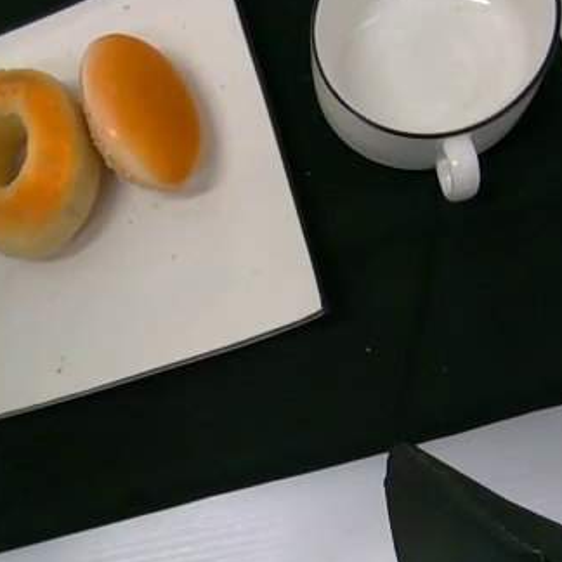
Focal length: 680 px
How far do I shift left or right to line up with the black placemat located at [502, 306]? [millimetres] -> That's 143 mm to the right.
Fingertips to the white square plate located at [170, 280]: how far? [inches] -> The gap is 9 in.
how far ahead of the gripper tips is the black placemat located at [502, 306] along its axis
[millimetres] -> It's 153 mm.
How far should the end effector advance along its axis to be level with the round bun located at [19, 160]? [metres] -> Something like 0.24 m.
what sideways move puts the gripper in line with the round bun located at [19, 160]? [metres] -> Maybe 0.10 m to the left.
